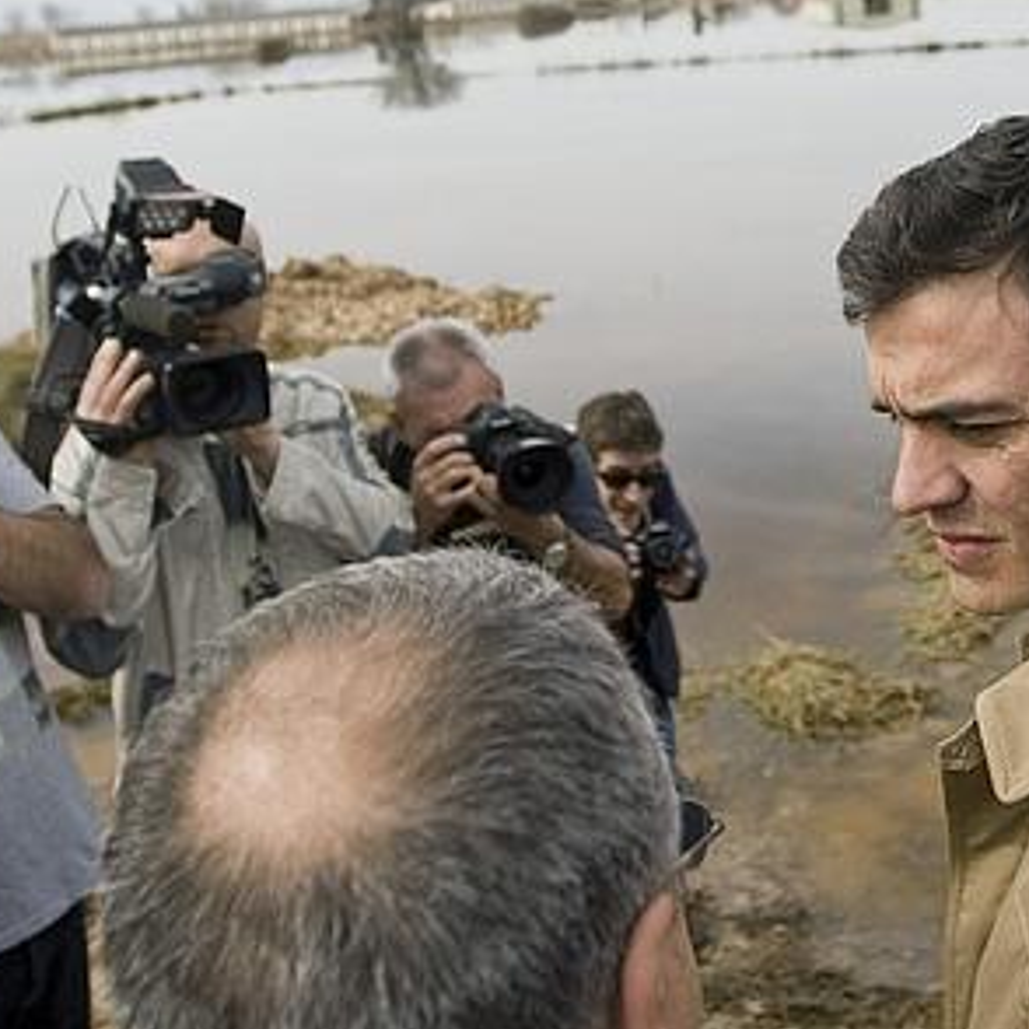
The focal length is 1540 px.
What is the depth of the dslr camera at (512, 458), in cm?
278.7
